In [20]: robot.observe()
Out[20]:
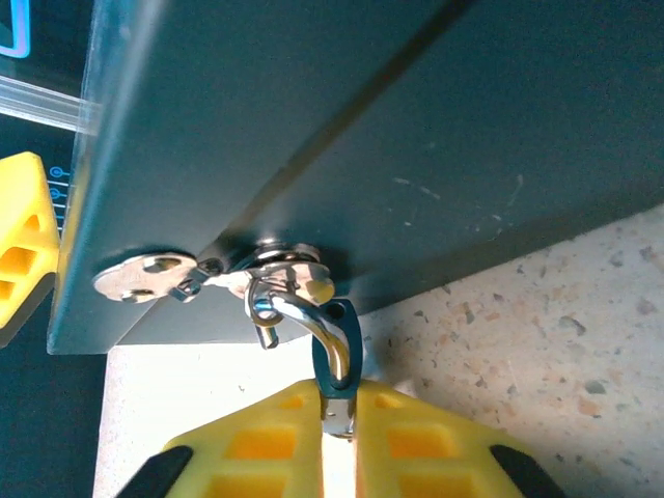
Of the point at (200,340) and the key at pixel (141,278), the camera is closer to the key at pixel (141,278).
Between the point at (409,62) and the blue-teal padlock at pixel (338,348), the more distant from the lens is the blue-teal padlock at pixel (338,348).
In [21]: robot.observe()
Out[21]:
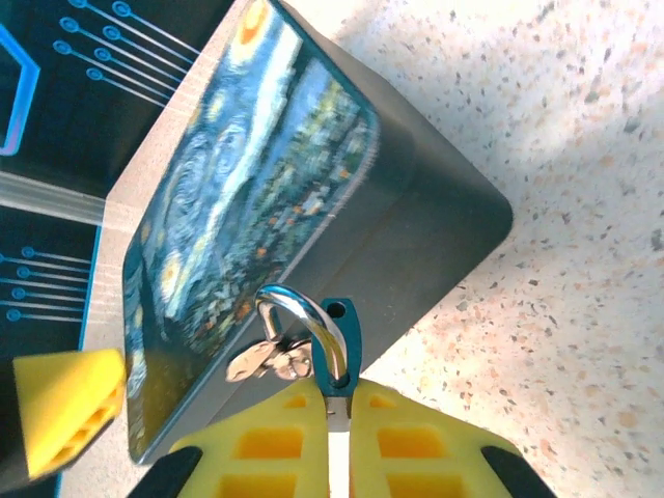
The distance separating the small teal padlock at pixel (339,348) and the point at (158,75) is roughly 56 cm.
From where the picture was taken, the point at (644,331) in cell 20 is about 6 cm away.
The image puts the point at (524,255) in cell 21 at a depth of 14 cm.
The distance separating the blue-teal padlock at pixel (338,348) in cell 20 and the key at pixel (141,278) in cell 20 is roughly 4 cm.
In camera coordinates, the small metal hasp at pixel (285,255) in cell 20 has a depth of 7 cm.
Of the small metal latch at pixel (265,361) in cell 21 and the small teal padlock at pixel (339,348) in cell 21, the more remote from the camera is the small metal latch.
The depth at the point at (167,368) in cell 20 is 29 cm.
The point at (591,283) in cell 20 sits 7 cm from the camera.
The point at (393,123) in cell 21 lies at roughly 10 cm from the camera.
